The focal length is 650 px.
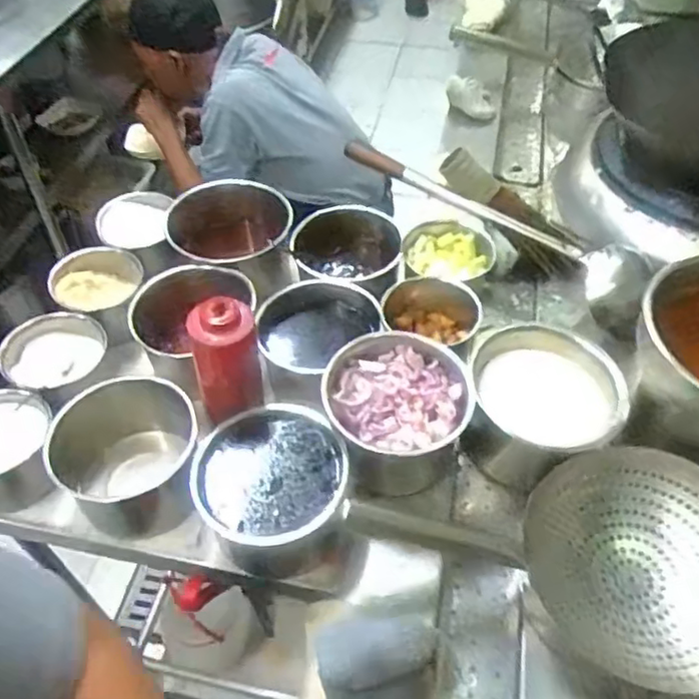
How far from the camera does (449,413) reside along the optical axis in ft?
2.307

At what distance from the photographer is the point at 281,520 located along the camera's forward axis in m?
0.647

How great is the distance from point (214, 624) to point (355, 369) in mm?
868

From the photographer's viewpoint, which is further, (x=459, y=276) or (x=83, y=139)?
(x=83, y=139)

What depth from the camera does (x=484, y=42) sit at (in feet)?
4.715

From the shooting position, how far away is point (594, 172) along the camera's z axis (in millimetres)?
1103

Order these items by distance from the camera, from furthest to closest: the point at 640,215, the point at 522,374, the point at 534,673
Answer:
the point at 640,215 → the point at 522,374 → the point at 534,673

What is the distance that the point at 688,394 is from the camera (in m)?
0.677

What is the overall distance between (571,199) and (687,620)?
2.382ft

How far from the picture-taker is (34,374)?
2.665 ft

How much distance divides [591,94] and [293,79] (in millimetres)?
719

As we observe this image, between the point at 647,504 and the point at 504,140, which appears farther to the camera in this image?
the point at 504,140

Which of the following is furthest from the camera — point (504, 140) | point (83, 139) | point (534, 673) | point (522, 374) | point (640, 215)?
point (83, 139)

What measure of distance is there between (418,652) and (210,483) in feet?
0.897

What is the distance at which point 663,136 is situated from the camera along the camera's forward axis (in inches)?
45.95

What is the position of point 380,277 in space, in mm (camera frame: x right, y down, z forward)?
(42, -99, 889)

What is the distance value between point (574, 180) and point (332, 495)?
0.779 metres

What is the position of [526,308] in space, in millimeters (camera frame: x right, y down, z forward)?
(275, -63, 1004)

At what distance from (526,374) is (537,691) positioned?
34.3 cm

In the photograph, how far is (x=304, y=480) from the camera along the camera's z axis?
0.677 metres

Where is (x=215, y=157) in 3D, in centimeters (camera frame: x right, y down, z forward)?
(-32.2, -46.2, 155.4)

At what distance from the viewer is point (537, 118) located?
1.354m
